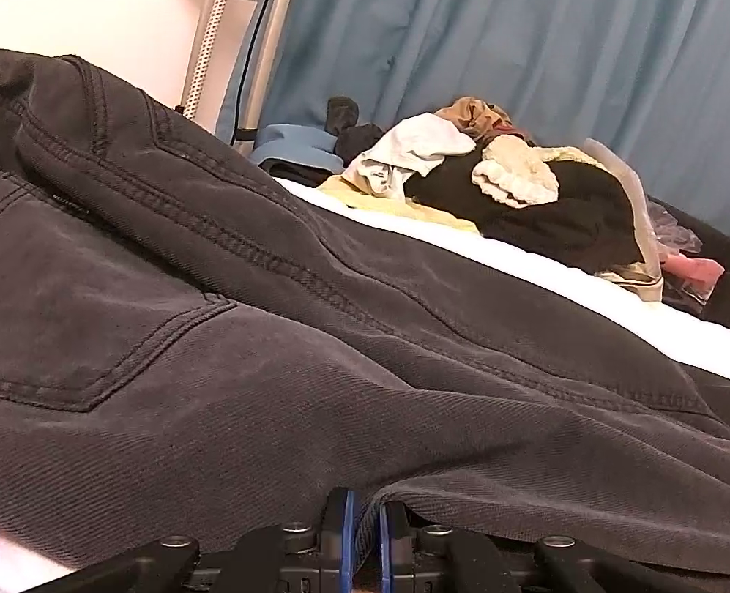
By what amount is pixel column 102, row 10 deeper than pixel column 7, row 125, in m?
Roughly 1.0 m.
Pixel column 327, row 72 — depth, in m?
Approximately 1.3 m.
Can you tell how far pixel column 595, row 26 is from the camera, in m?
It's about 1.3 m away.
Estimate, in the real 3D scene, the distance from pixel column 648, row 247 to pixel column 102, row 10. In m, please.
Estimated: 1.5 m.
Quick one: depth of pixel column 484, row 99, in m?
Somewhere near 1.4 m.
